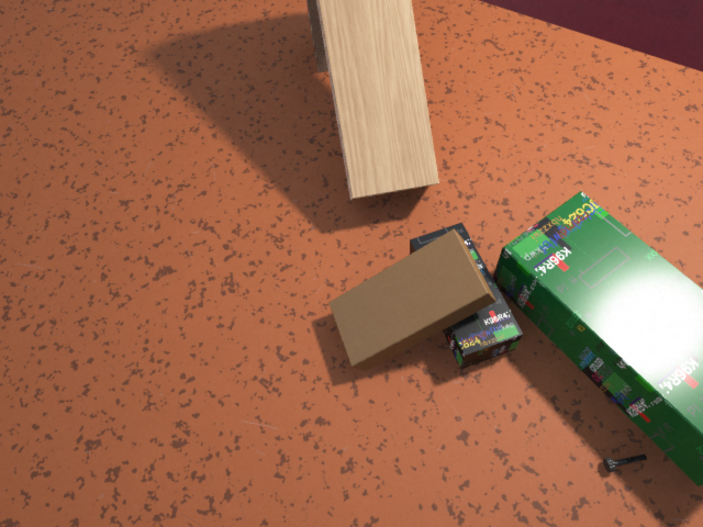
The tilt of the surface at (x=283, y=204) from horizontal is 0 degrees.
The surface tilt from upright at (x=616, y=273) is 90 degrees.
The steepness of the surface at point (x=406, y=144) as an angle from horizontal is 36 degrees.
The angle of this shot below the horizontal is 60 degrees.
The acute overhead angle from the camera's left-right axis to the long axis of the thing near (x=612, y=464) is 11 degrees.
